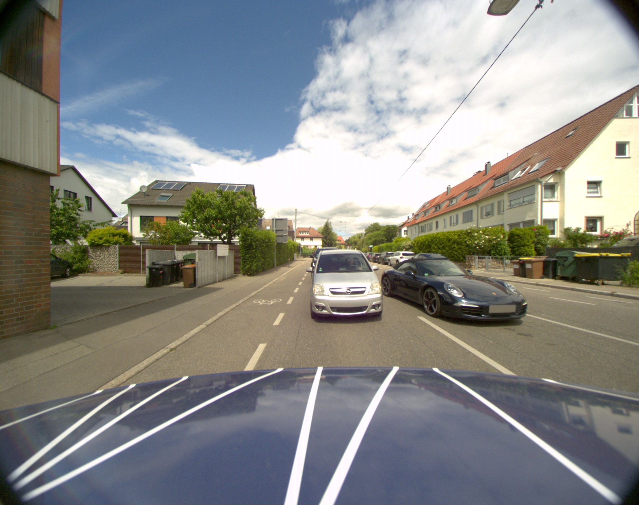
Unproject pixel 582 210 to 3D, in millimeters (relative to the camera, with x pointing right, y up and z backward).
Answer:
(20432, 3480, -17523)

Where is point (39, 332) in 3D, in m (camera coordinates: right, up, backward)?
(-5.30, -1.45, -4.22)

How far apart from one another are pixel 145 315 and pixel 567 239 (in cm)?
2677

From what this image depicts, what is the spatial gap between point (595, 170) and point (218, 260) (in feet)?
92.1

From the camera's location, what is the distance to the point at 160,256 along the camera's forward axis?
11.1 metres

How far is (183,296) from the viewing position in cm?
836

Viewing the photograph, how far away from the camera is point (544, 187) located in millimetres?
21193

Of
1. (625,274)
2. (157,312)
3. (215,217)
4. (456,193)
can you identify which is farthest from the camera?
(456,193)

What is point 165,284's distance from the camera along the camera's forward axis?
32.9ft

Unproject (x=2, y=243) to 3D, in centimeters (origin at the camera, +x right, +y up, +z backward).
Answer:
(-530, 20, -374)

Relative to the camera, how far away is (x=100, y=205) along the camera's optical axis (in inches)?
1090

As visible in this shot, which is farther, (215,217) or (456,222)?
(456,222)

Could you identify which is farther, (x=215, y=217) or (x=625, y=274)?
(x=215, y=217)

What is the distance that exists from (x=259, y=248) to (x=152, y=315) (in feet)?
30.2

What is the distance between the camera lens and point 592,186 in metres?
17.7

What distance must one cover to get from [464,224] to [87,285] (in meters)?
37.8

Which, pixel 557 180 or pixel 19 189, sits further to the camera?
pixel 557 180

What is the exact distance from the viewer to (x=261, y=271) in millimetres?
16416

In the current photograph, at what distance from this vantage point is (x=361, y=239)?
67.7 meters

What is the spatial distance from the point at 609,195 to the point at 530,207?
500cm

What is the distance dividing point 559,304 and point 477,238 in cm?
1155

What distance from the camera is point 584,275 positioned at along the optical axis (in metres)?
9.65

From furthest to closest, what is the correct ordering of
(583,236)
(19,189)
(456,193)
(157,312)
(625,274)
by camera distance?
1. (456,193)
2. (583,236)
3. (625,274)
4. (157,312)
5. (19,189)
